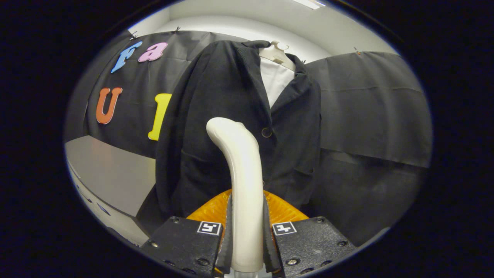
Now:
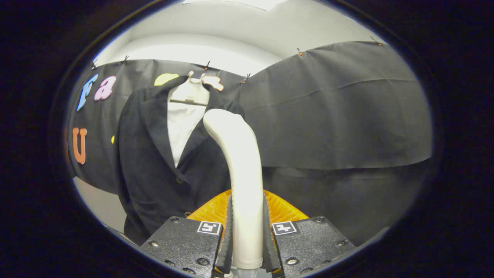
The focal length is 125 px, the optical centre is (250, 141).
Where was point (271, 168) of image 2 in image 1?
[326, 150]
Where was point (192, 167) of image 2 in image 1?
[281, 121]
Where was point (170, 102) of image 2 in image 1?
[260, 56]
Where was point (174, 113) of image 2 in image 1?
[267, 66]
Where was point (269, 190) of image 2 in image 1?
[317, 173]
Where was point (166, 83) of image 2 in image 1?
[256, 41]
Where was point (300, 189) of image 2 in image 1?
[348, 175]
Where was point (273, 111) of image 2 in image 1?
[334, 96]
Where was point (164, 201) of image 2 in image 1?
hidden
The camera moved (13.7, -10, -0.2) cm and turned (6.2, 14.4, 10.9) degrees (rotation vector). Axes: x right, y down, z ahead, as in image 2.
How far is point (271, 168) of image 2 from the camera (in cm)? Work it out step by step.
Same point in image 1: (326, 150)
Lens distortion: too large to triangulate
Depth by eye ~ 63.2 cm
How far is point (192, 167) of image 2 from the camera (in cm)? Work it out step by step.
Same point in image 1: (281, 121)
Lens distortion: too large to triangulate
Depth by eye ~ 28.2 cm
